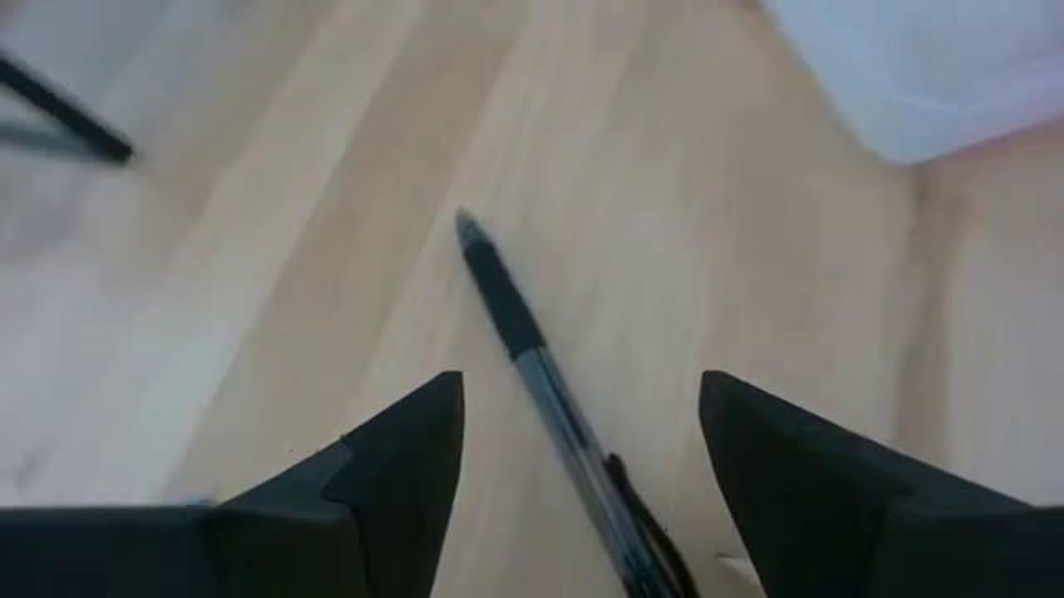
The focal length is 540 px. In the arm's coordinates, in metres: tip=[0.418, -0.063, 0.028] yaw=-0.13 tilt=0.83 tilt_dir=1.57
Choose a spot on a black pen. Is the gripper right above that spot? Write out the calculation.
Black pen: at (541, 374)
Spot straight below the gripper: (594, 435)
Offset right in the image ≈ -0.013 m
Offset up in the image ≈ 0.016 m
Image right, in the arm's axes = (cos(yaw), sin(yaw)) = (cos(-0.13), sin(-0.13)) = (0.992, -0.130)
Image up, in the arm's axes = (-sin(yaw), cos(yaw)) = (0.130, 0.992)
Move = offset right · image right + offset up · image up = -0.013 · (0.992, -0.130) + 0.016 · (0.130, 0.992) = (-0.011, 0.018) m
New position = tip + move = (0.418, -0.063) + (-0.011, 0.018) = (0.407, -0.045) m
Length of the move = √((-0.011)² + 0.018²) = 0.021 m
Lined up (within 0.02 m)? 0.021 ≥ 0.02, so no
